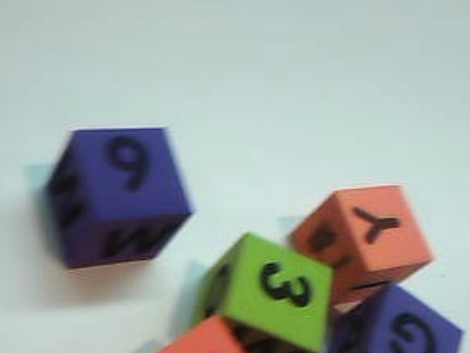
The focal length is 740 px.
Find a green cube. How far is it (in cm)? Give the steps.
Pixel: (267, 288)
Edge pixels: (218, 261), (323, 343)
Span in the image = √((323 - 218)² + (343 - 261)²) = 133 px
Physical span ≈ 6.8 cm
Distance from the camera = focal length · physical span / span in the image = 740 · 6.8 / 133 = 37.8 cm
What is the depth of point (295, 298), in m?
0.361
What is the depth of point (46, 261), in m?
0.369
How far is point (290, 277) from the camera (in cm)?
36.6
